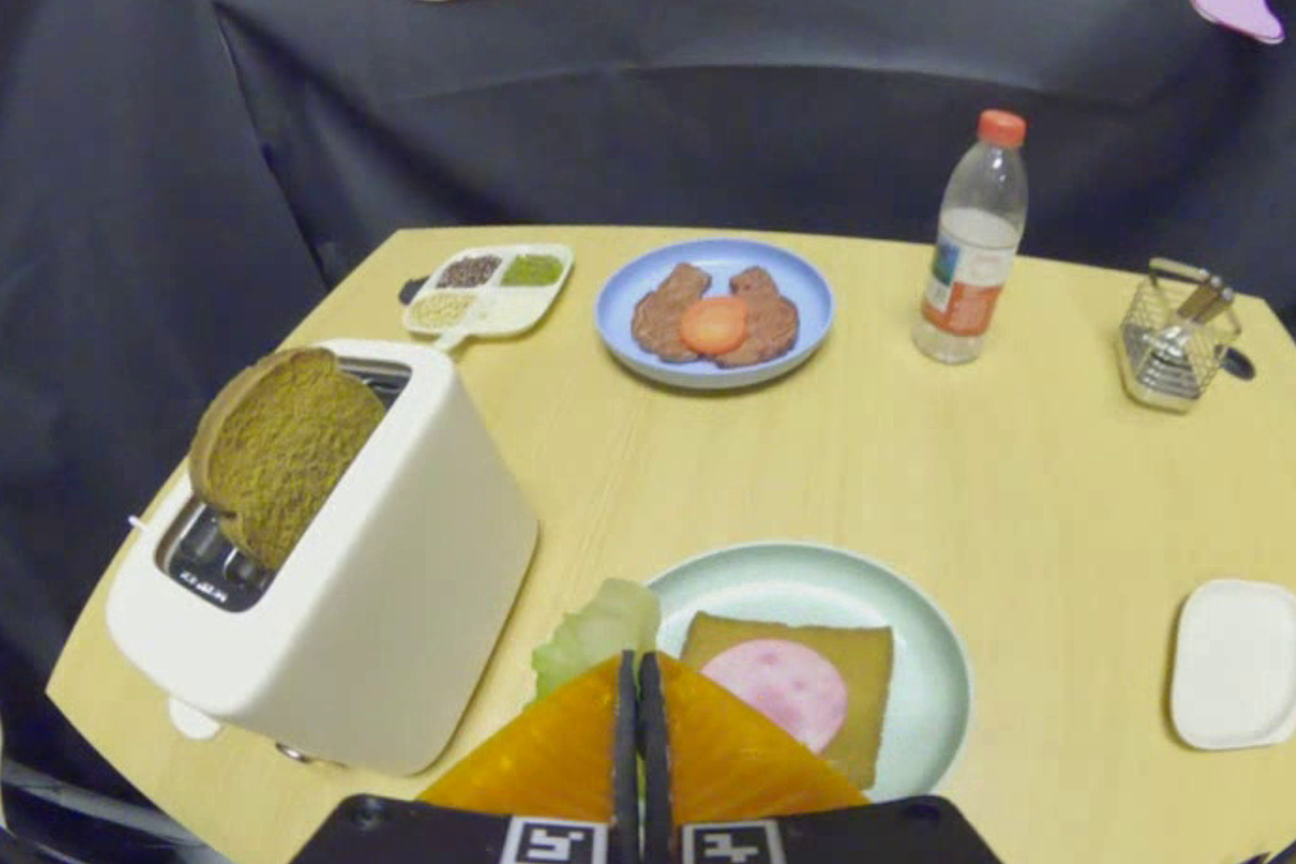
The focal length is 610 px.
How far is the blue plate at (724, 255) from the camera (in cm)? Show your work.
True size ≈ 20.9 cm
Edge pixels: (596, 313), (833, 313)
Size in pixels = 833 - 596 = 237 px
Depth = focal length × true size / size in pixels = 610 × 20.9 / 237 = 53.8 cm
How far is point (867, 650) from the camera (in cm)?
28.0
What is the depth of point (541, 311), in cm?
55.2
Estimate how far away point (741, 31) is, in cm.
58.6
